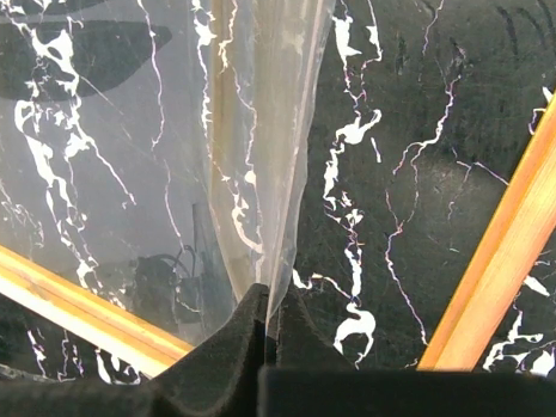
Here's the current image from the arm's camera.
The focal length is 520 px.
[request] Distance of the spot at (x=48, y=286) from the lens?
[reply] 34.3 cm
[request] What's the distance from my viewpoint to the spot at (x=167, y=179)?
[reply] 28.0 cm
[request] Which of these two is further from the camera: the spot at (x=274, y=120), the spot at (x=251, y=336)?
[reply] The spot at (x=274, y=120)
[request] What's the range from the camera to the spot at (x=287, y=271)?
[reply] 26.9 cm
